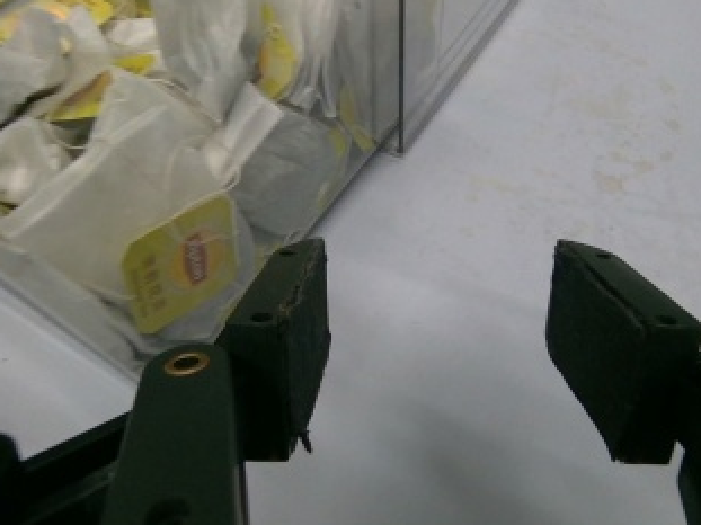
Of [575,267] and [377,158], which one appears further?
[377,158]

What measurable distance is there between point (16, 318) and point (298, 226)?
9.2 centimetres

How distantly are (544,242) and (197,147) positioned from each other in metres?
0.112

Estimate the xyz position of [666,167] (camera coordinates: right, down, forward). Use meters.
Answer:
(0.121, -0.036, 0.176)

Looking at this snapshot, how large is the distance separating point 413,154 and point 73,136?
4.49 inches

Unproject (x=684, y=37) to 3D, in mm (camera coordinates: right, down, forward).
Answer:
(168, -114, 230)

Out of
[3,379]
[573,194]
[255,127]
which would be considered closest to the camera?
[255,127]

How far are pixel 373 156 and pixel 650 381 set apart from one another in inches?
5.68

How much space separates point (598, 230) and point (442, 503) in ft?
0.340

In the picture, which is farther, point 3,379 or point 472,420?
point 3,379

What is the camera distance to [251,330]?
0.229ft

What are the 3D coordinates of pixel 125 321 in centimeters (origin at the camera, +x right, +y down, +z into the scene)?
(-4.9, 1.3, 11.3)

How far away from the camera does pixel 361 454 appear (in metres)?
0.127

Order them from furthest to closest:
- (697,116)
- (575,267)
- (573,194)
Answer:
(697,116) > (573,194) > (575,267)

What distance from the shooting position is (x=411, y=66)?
16.5 centimetres

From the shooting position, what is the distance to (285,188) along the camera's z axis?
0.479 ft

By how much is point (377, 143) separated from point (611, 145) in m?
0.094

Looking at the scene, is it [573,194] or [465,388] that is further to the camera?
[573,194]

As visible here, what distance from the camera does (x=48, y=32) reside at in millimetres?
129

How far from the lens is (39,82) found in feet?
0.411

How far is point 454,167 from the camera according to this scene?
0.609ft

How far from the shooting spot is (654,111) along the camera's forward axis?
0.196 m

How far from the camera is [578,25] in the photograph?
0.241 m
